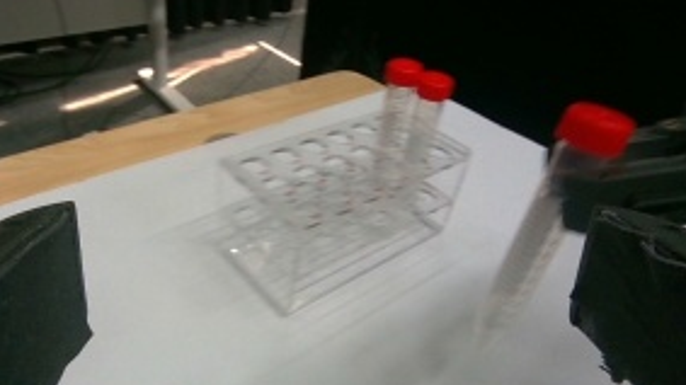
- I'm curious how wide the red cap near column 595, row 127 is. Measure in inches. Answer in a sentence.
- The physical width of the red cap near column 595, row 127 comes out to 0.8 inches.
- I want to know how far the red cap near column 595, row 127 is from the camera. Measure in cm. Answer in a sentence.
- The red cap near column 595, row 127 appears at a camera distance of 17.1 centimeters.
